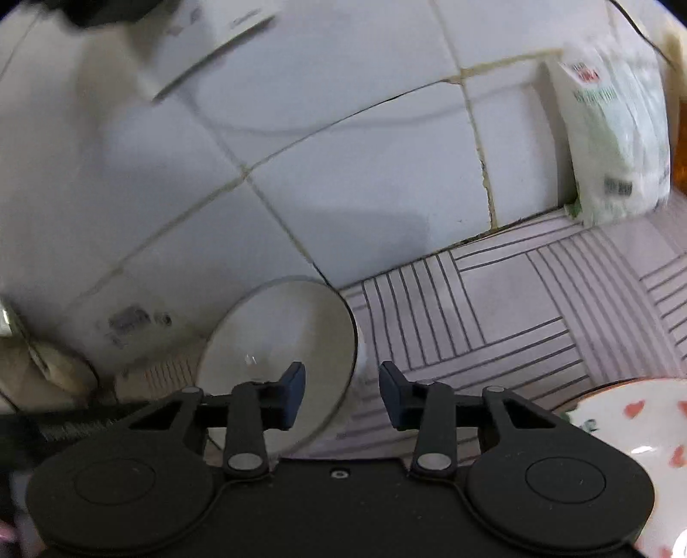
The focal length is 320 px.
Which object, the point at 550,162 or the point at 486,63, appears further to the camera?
the point at 550,162

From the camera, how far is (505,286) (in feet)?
0.689

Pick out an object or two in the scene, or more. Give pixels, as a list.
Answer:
- white-and-green bag (614, 133)
- bunny-and-carrot plate (631, 434)

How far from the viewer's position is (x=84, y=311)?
0.285 metres

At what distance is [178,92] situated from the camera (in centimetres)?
15.1

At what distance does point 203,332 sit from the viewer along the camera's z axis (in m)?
0.325

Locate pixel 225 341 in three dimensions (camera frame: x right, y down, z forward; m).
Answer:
(-0.085, 0.033, 0.216)

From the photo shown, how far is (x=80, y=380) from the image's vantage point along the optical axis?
0.333m

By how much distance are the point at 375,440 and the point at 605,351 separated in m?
0.160

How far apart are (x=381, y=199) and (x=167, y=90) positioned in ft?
0.570

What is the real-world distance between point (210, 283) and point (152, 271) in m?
0.060

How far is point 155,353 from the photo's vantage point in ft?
1.136

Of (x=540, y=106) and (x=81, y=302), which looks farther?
(x=81, y=302)

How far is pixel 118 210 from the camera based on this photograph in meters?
0.207

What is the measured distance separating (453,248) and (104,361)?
46.2 cm

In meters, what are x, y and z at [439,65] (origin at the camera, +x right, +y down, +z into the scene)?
(0.060, -0.145, 0.157)

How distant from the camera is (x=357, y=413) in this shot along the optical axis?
8.10 inches

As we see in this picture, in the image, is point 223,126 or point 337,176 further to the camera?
point 337,176
